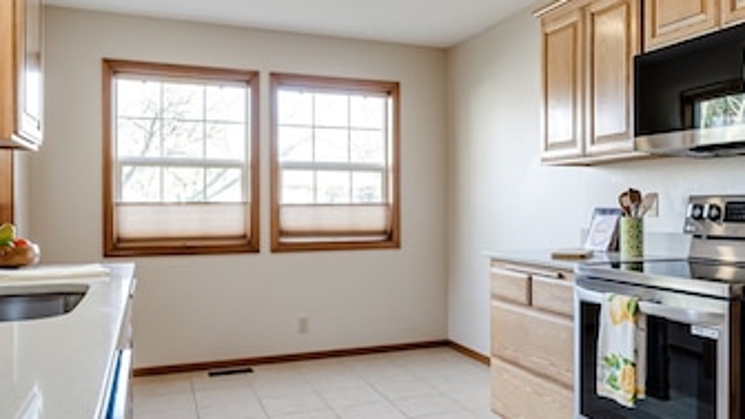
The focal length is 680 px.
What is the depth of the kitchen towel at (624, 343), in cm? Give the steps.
Edge pixels: (621, 294), (620, 405)
Real span ≈ 38.5 cm
Span in pixels = √((621 - 620)² + (405 - 294)²) = 111 px
Depth = focal length · real span / span in pixels = 680 · 38.5 / 111 = 235.9 cm
